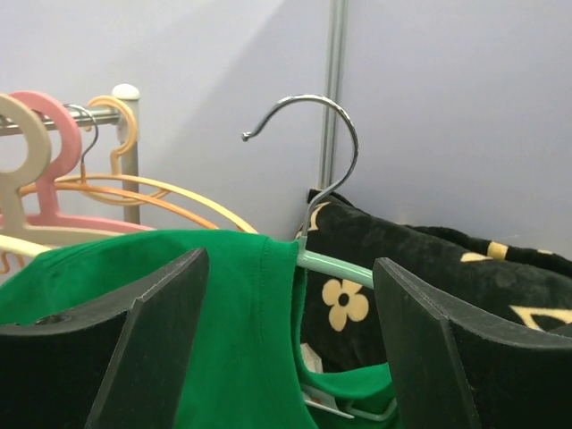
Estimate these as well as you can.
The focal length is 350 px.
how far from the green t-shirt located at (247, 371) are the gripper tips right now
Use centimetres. 8.2 cm.
